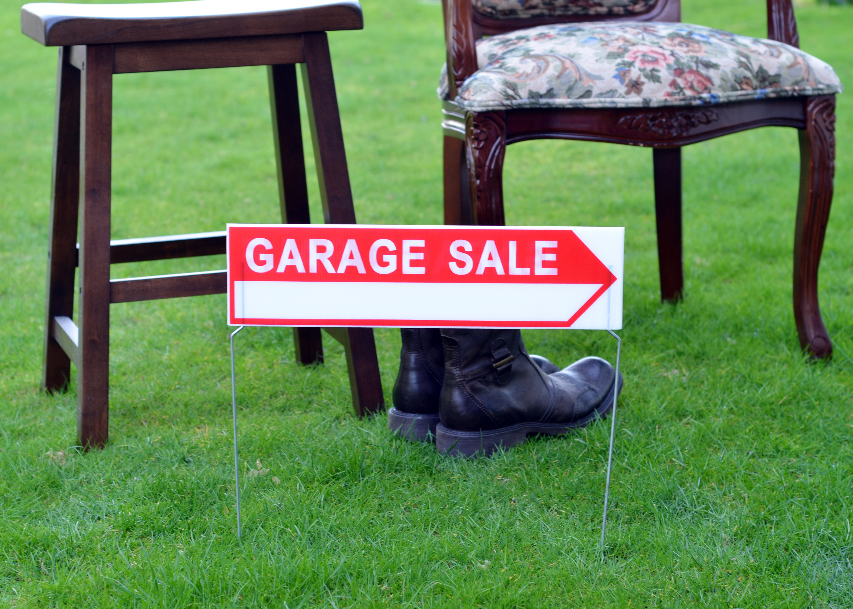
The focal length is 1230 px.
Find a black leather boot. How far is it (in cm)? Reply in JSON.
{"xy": [513, 392], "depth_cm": 216.4}
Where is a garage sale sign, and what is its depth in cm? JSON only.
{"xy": [426, 275], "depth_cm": 182.7}
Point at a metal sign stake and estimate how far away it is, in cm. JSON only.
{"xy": [612, 441], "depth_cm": 183.8}
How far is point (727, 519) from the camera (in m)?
1.961
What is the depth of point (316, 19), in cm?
214.7
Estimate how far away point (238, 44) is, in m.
2.140
